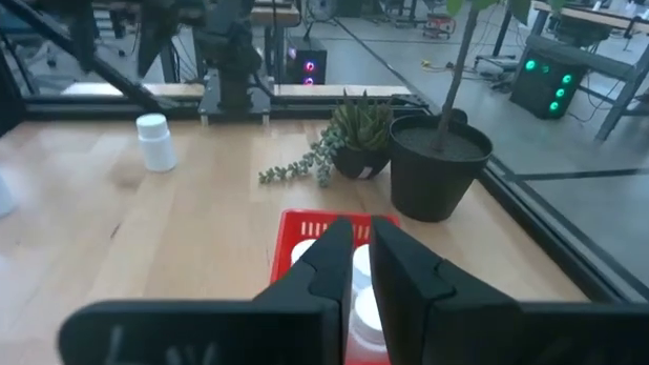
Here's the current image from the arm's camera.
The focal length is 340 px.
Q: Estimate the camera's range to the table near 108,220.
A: 0.388 m, roughly.
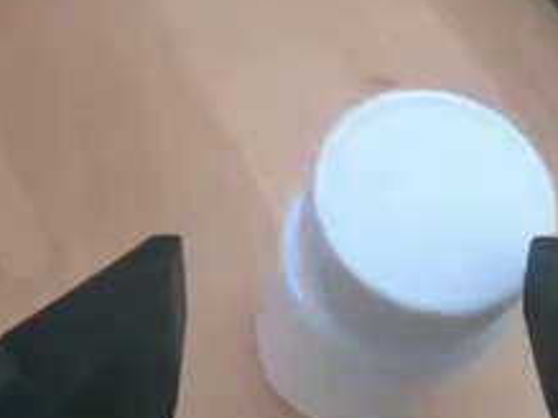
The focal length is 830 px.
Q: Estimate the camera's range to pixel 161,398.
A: 0.097 m, roughly.
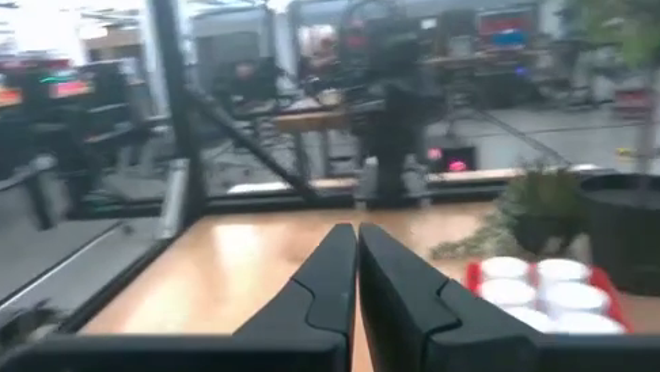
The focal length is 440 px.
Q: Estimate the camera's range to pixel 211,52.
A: 3.155 m, roughly.
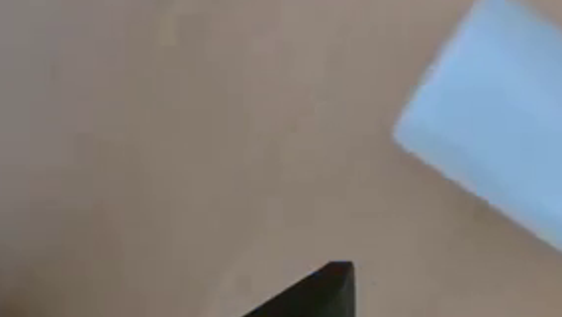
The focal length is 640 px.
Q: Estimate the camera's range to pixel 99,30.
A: 0.179 m, roughly.
